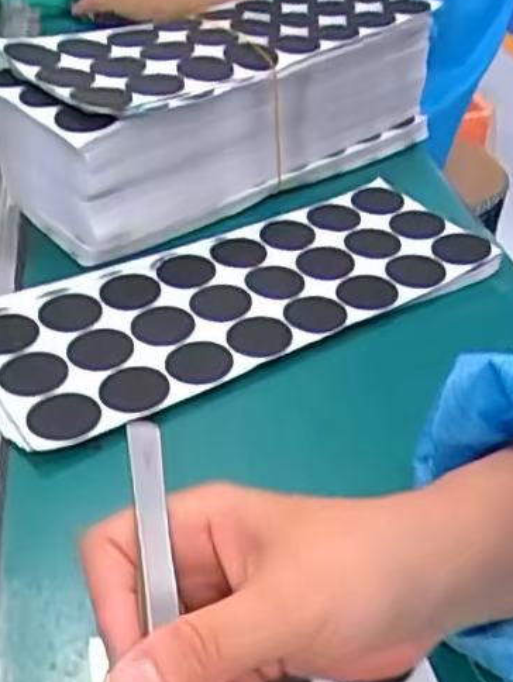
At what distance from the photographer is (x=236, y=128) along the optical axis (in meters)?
0.520

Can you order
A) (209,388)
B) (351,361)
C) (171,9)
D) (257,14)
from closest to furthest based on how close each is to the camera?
(209,388), (351,361), (257,14), (171,9)

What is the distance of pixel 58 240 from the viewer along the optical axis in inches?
20.53

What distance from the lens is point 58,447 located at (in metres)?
0.371

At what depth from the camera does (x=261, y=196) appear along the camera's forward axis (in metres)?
0.567

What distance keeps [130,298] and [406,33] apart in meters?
0.298

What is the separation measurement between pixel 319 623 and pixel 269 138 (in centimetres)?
38.5

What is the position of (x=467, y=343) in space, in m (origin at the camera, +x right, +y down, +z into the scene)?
(0.123, 0.001, 0.490)

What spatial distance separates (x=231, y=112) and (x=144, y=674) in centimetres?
37.0

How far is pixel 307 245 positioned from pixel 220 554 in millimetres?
300

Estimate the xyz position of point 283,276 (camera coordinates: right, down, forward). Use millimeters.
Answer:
(16, -38, 487)

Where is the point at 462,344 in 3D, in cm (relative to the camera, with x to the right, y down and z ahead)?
(12.0, 0.2, 48.9)

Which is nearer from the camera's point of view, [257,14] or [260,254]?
[260,254]

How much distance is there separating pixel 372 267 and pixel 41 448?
0.230 meters

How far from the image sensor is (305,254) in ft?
1.679

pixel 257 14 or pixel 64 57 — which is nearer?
pixel 64 57

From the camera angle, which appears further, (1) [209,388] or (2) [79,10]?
(2) [79,10]

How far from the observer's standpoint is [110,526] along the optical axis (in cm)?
24.5

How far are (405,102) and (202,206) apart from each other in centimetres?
21.4

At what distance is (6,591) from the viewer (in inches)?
12.69

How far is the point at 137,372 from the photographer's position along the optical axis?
16.43 inches

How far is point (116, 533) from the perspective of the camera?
24.5 cm

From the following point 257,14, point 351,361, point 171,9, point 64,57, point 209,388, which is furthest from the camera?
point 171,9
